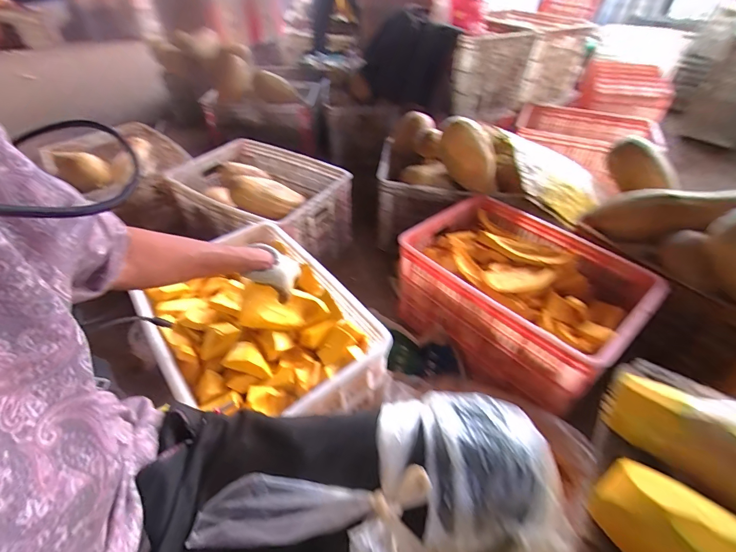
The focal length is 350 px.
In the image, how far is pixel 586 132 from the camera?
1414mm

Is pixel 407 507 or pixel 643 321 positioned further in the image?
pixel 643 321

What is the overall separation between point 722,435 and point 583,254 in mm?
545

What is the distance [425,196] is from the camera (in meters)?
1.11

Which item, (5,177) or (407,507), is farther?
(407,507)

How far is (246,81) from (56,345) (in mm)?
1878

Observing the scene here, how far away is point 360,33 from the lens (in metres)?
2.36

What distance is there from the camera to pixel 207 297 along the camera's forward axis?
0.80m

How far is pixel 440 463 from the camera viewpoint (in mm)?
305

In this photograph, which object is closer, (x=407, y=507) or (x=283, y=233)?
(x=407, y=507)

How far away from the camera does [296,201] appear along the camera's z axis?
1.17m

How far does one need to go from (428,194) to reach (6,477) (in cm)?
105.5

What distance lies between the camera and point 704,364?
0.77 m

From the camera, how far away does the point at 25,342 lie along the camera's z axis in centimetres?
19.8

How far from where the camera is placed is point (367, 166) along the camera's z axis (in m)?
1.74

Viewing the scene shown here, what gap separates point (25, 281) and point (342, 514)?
11.00 inches

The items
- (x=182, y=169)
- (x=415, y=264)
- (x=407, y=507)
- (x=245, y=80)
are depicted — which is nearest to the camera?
(x=407, y=507)

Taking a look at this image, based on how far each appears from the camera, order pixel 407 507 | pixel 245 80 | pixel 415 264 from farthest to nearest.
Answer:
pixel 245 80
pixel 415 264
pixel 407 507

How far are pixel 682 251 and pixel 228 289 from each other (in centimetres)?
92.9

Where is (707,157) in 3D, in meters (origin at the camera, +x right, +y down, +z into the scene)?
(1.405, -0.492, 1.461)

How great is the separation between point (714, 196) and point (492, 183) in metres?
0.47

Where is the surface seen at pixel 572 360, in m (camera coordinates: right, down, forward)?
(0.375, 0.154, 0.650)

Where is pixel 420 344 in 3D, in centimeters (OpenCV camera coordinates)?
(14.3, 18.6, 96.6)
